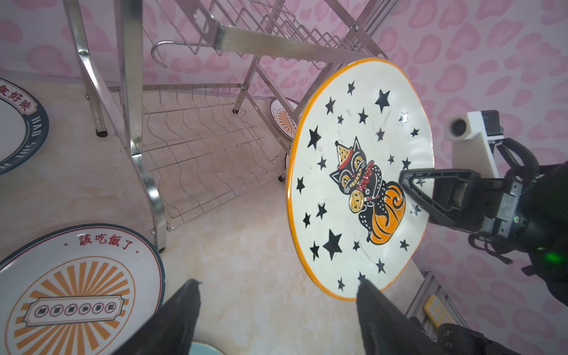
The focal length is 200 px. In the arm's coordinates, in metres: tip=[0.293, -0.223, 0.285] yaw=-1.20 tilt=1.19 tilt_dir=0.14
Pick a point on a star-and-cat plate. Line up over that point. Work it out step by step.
Star-and-cat plate: at (353, 184)
Where the gripper would land: (180, 329)
Gap right in the image ≈ 0.101 m
Gap up in the image ≈ 0.102 m
Image right, in the arm's axes = (cos(yaw), sin(yaw)) = (cos(-1.20), sin(-1.20)) = (0.362, -0.932)
Image up, in the arm's axes = (-sin(yaw), cos(yaw)) = (0.932, 0.362)
Move = gap right × image right + gap up × image up = 0.101 × (0.362, -0.932) + 0.102 × (0.932, 0.362) = (0.132, -0.057) m
New position = tip + move = (0.293, -0.223) + (0.132, -0.057) = (0.425, -0.280) m
Length of the move = √(0.132² + (-0.057)²) = 0.144 m
Lined up already (within 0.02 m)? 0.144 ≥ 0.02, so no
